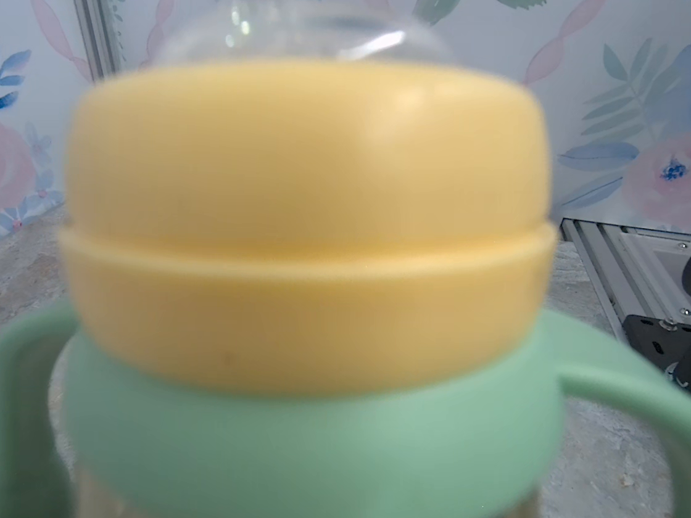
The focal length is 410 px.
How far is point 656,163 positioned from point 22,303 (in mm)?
743

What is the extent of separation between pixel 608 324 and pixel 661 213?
233 mm

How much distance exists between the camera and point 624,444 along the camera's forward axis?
328mm

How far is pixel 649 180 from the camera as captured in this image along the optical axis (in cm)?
55.7

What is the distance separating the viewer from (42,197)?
57.9cm

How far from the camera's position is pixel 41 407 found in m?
0.069

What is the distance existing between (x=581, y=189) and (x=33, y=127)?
760mm

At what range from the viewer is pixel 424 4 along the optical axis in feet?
1.713

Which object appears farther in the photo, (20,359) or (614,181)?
(614,181)

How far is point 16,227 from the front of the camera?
52.3cm

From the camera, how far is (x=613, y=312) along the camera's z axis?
1.472ft

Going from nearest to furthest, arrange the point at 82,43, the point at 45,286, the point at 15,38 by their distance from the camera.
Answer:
the point at 45,286
the point at 15,38
the point at 82,43

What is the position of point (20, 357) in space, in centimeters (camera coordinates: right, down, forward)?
(-5.3, 1.5, 6.2)

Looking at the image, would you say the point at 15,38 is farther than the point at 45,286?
Yes

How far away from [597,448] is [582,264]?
0.802 ft

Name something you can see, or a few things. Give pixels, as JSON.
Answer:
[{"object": "ring", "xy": [314, 454]}, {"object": "collar", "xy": [307, 237]}, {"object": "nipple", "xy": [300, 26]}]

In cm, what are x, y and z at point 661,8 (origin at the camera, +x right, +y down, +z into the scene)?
(33.2, -24.9, 47.1)

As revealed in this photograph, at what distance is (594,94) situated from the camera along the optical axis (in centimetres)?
52.4
